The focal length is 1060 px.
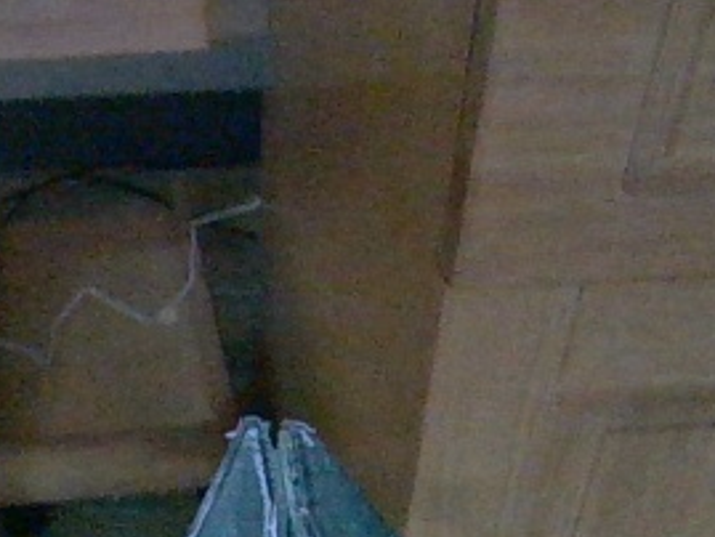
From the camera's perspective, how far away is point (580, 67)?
0.406m

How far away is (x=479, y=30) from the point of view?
0.402m

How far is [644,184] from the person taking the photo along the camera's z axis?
445mm

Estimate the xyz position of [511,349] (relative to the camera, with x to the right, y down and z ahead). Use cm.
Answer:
(6.6, 3.6, 49.0)

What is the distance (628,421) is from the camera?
53.3 centimetres

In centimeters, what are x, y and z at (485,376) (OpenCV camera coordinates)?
(5.6, 4.8, 49.7)

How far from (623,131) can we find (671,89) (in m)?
0.023

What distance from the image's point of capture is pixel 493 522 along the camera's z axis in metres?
0.560

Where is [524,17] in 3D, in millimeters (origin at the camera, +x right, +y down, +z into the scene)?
(58, -90, 388)

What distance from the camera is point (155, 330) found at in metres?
1.149

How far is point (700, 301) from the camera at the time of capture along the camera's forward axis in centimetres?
49.1

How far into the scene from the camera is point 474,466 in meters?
0.532

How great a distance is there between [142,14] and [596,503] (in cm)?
35.9

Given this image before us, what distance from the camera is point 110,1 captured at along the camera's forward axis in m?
0.330
